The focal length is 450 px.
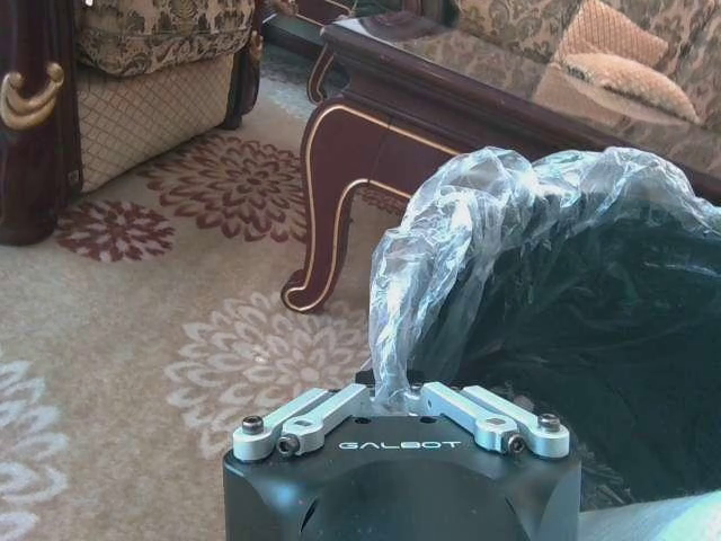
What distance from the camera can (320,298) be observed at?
33.72 inches

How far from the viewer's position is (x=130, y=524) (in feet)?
1.683

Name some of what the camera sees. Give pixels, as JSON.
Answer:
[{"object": "liner", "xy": [473, 237]}]

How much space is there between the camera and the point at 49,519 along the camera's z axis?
494 millimetres

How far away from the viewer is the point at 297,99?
6.265 feet

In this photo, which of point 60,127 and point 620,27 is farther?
point 620,27

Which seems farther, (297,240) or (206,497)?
(297,240)

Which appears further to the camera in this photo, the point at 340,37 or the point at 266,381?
the point at 266,381

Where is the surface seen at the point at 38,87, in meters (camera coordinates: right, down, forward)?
(-0.482, -0.281, 0.657)

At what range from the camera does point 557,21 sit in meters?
1.987

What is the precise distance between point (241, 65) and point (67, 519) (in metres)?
1.208

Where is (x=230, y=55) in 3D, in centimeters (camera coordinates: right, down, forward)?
(-36.7, -61.3, 122.9)

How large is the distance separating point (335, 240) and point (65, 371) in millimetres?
455

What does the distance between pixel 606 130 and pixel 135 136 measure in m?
0.906

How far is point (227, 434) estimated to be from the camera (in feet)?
2.078

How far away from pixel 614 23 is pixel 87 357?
2.319 metres

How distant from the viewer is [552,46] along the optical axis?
79.54 inches

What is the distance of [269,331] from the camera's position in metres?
0.817
